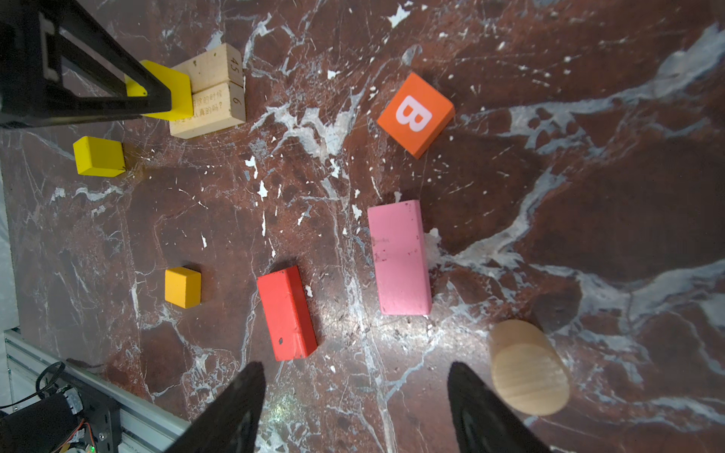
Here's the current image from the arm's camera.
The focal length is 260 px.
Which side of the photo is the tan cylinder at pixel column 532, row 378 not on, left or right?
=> left
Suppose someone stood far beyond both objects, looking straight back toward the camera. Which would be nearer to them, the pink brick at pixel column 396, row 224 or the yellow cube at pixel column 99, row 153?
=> the yellow cube
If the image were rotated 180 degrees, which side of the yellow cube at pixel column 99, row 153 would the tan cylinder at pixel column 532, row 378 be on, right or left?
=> left
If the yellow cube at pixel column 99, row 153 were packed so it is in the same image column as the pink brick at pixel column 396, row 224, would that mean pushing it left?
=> no
